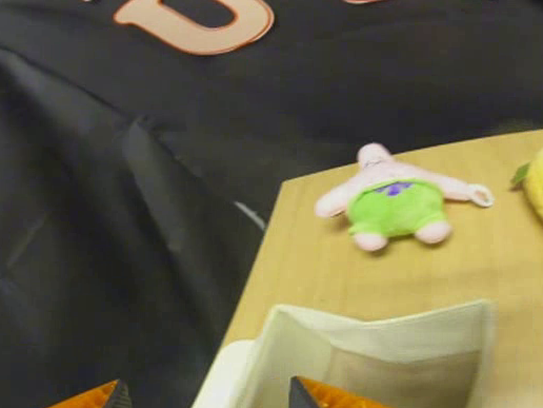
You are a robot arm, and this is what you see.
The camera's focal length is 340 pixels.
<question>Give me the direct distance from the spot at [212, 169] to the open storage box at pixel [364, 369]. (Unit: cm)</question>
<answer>82.1</answer>
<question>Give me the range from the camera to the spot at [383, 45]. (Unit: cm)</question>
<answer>61.5</answer>
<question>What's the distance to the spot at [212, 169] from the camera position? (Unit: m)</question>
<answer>1.063</answer>
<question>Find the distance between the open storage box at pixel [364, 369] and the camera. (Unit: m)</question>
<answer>0.404</answer>
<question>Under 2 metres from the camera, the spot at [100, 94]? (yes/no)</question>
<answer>Yes</answer>
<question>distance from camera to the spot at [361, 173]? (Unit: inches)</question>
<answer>21.4</answer>
